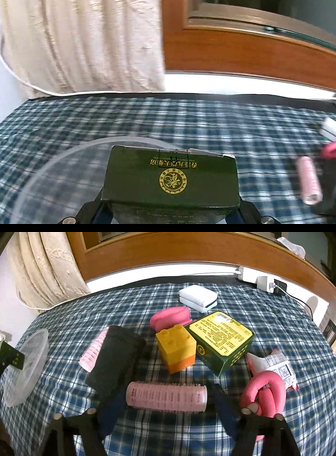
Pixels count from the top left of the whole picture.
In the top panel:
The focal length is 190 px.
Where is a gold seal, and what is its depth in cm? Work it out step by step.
Pixel: (171, 179)
Endpoints: (159, 181), (187, 181)
Size in the image = 187 − 159 = 28 px
Real size ≈ 1.3 cm
Distance from the camera = focal length × real size / size in the image = 190 × 1.3 / 28 = 8.8 cm
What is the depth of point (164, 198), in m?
0.08
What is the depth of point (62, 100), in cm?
43.3
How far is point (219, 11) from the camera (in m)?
0.42
